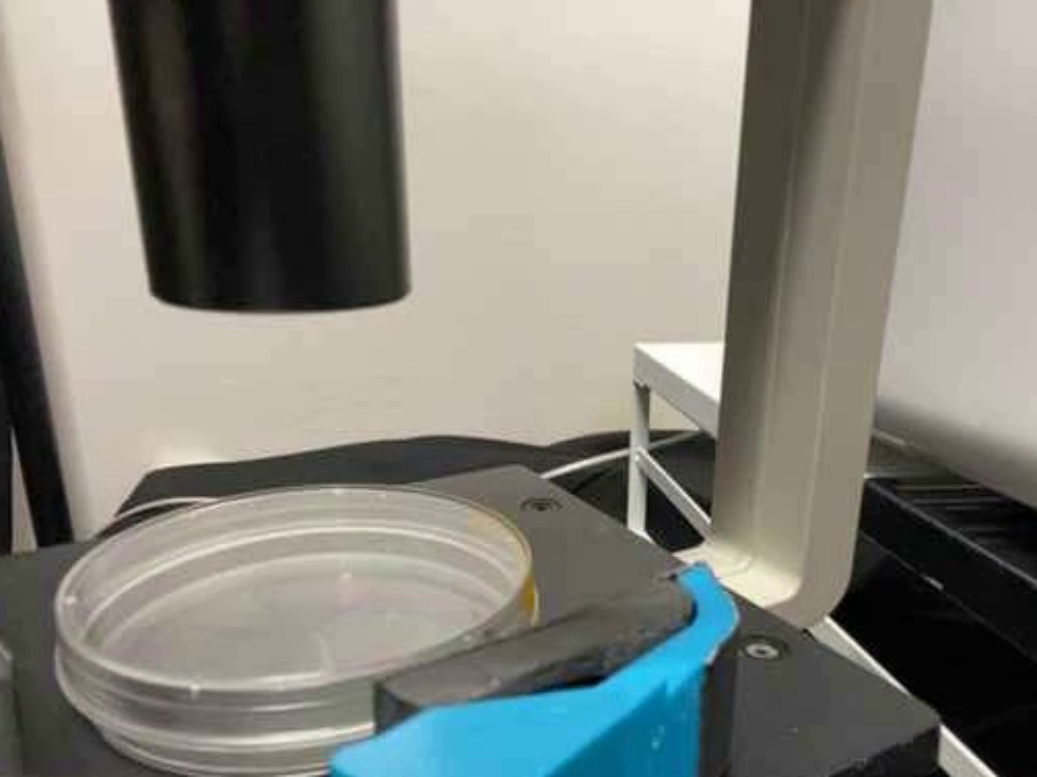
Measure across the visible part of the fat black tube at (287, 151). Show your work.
True span ≈ 4.1 cm
Edge pixels: (133, 160), (401, 146)
Span in pixels = sqrt((401 - 133)^2 + (160 - 146)^2) = 268 px
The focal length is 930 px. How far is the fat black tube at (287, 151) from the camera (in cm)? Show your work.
Distance = focal length * true span / span in pixels = 930 * 4.1 / 268 = 14.2 cm
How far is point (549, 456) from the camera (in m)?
0.857
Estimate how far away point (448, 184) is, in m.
0.818
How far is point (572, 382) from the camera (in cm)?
91.3
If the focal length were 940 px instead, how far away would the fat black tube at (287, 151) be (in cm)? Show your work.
Distance = focal length * true span / span in pixels = 940 * 4.1 / 268 = 14.4 cm
